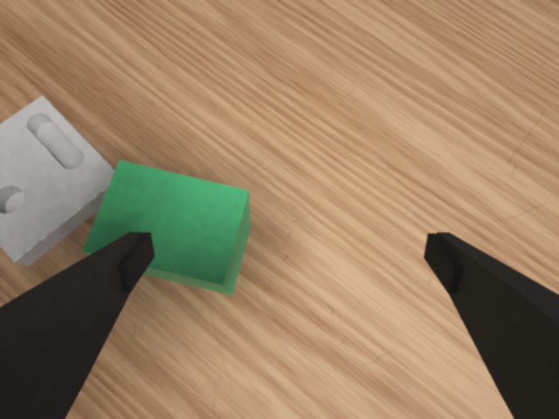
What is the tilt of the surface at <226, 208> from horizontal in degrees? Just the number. 0
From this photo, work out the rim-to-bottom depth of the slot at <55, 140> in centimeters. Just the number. 1.1
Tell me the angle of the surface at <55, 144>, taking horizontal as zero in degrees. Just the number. 0
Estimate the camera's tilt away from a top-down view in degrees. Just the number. 18
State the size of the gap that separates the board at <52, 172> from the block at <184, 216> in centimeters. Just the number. 2.2
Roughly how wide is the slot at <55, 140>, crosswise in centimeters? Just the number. 1.3
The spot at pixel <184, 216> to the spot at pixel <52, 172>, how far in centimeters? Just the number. 10.7
